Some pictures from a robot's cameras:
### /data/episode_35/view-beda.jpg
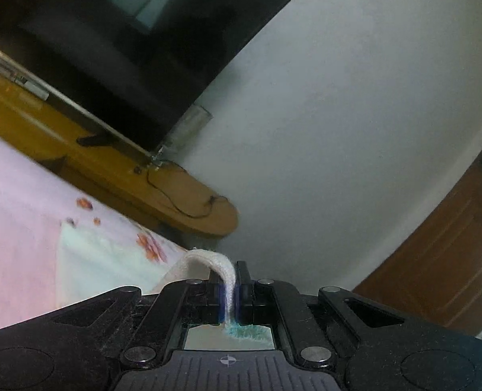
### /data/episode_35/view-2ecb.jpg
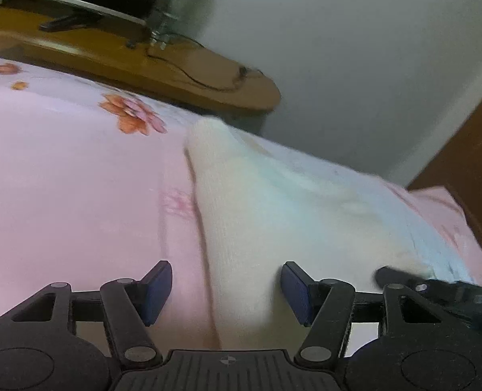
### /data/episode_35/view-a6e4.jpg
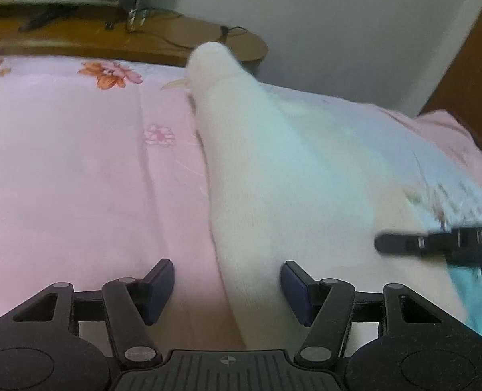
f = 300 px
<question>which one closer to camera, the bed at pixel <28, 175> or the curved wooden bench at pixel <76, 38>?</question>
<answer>the bed</answer>
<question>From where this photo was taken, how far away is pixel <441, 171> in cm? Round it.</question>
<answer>47 centimeters</answer>
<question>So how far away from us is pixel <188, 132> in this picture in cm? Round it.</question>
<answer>24 centimeters</answer>
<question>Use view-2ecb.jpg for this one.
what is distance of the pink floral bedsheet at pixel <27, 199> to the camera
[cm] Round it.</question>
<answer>14 centimeters</answer>
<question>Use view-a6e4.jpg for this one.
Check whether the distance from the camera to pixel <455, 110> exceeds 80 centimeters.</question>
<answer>yes</answer>
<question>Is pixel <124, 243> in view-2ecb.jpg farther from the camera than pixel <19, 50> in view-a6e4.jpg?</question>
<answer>no</answer>
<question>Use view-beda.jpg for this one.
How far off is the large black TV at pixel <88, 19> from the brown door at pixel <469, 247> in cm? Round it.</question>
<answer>214 centimeters</answer>
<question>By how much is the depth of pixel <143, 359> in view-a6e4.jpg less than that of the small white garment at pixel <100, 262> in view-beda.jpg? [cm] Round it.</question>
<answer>32 centimeters</answer>
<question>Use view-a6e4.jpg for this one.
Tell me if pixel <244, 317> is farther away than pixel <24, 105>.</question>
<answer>no</answer>
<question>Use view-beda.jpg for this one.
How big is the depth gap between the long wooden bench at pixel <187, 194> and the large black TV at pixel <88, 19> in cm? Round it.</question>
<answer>40 centimeters</answer>
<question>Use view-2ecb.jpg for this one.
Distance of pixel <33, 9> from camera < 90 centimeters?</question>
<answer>yes</answer>
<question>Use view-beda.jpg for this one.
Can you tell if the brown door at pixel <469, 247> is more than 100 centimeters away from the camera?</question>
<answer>yes</answer>
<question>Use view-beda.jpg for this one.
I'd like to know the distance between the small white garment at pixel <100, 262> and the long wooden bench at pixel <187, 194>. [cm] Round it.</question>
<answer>71 centimeters</answer>
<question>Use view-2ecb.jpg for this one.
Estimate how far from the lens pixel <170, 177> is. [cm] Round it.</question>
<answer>22 centimeters</answer>
